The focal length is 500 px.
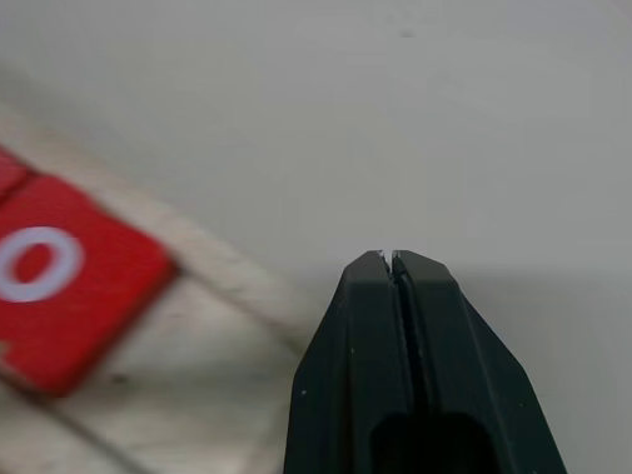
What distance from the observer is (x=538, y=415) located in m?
0.062

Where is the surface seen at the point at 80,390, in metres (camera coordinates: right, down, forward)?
(-0.043, 0.028, 0.092)

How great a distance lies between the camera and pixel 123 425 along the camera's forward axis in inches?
3.56

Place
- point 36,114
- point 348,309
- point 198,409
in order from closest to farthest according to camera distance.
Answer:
point 348,309, point 198,409, point 36,114

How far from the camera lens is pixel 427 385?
6.2cm

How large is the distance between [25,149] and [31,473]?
0.216 ft

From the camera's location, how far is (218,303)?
0.341 feet

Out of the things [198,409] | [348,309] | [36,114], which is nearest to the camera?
[348,309]

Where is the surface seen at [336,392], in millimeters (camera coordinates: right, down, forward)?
(3, 20, 64)

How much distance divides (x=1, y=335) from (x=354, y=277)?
2.48 inches

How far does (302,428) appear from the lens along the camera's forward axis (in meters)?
0.061

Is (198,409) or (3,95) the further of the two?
(3,95)

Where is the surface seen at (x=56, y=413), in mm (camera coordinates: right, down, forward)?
(-45, 31, 89)

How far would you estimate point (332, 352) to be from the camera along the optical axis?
71 millimetres

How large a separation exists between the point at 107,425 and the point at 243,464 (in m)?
0.025

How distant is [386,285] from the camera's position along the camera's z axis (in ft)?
0.259

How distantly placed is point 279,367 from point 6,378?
0.048 metres

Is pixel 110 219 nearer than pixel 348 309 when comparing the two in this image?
No

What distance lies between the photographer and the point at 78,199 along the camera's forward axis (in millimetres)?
103

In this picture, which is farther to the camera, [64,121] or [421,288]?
[64,121]

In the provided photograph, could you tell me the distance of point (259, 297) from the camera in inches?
4.16
